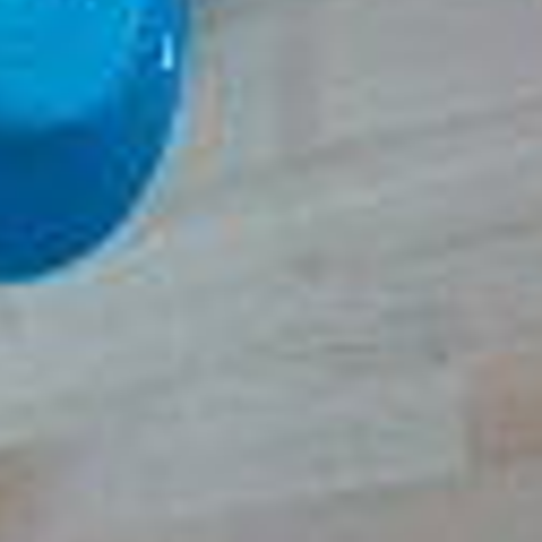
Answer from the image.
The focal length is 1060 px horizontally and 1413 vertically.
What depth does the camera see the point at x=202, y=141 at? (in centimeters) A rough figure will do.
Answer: Approximately 36 cm.
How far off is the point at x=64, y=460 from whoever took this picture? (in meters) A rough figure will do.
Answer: 0.40 m or so.
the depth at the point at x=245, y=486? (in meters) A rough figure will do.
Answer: 0.40 m.
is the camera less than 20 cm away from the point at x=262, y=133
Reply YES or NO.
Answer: NO
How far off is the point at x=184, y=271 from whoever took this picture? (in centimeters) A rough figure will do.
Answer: Roughly 37 cm.
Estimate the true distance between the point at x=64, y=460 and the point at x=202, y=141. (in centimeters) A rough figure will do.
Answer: My estimate is 11 cm.
